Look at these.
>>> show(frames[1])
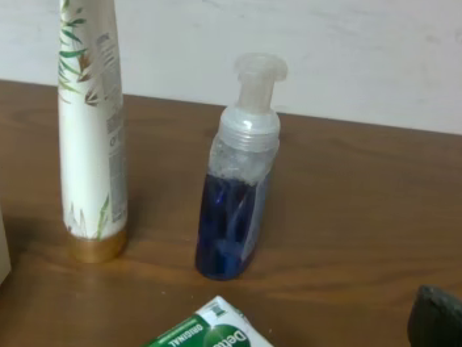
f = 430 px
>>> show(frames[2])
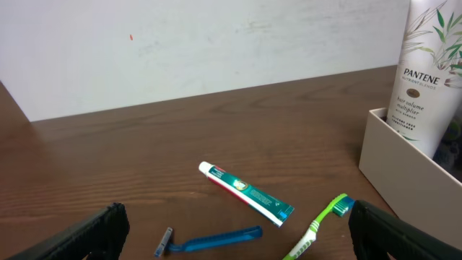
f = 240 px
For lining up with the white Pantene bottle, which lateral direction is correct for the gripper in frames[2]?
right
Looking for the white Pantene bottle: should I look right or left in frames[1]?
left
